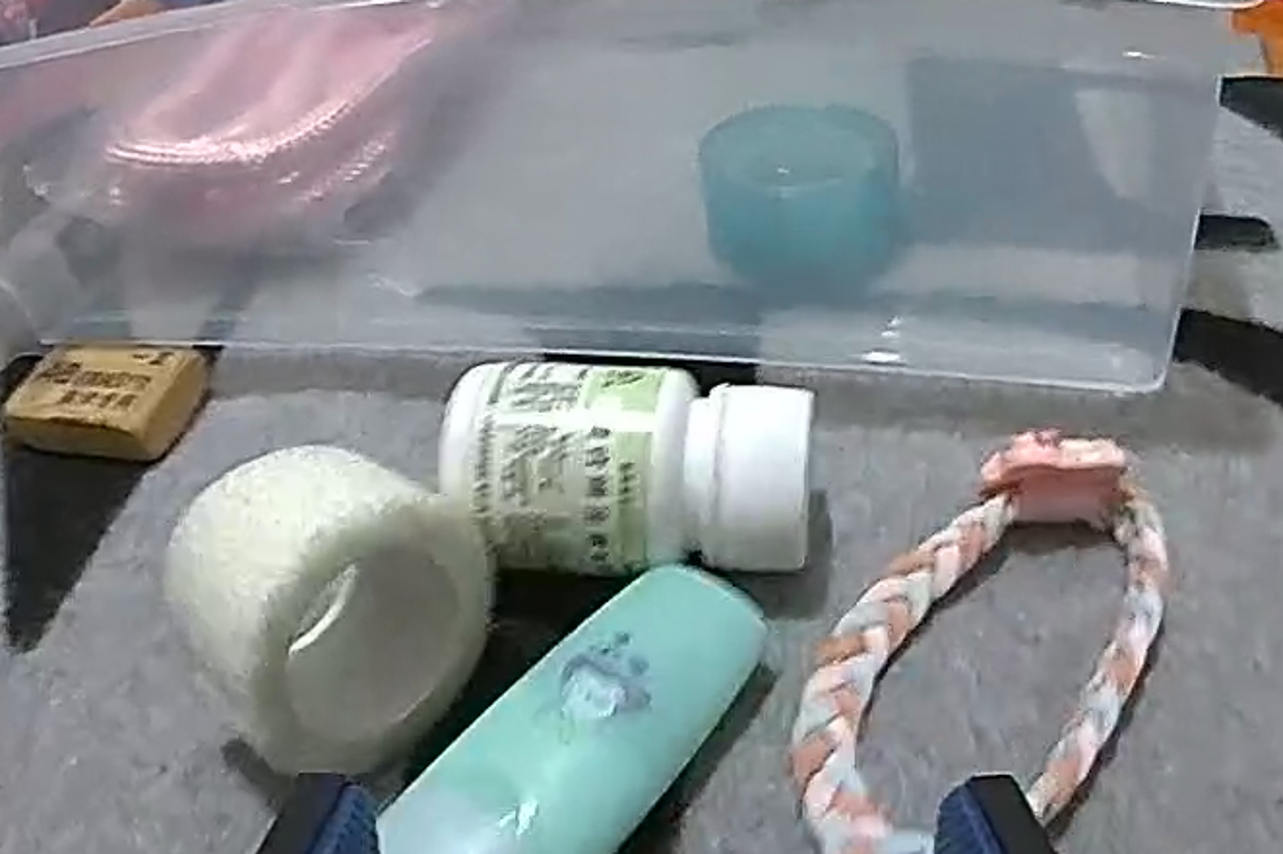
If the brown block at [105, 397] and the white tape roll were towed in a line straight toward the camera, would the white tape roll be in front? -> Yes.
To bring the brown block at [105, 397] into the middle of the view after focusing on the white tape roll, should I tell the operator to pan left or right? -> Left.
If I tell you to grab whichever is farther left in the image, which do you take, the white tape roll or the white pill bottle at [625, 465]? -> The white tape roll.
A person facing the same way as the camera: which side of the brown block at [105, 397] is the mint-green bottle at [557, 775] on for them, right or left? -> Right.
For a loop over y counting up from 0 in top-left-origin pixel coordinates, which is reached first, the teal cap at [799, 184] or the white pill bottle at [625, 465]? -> The teal cap.
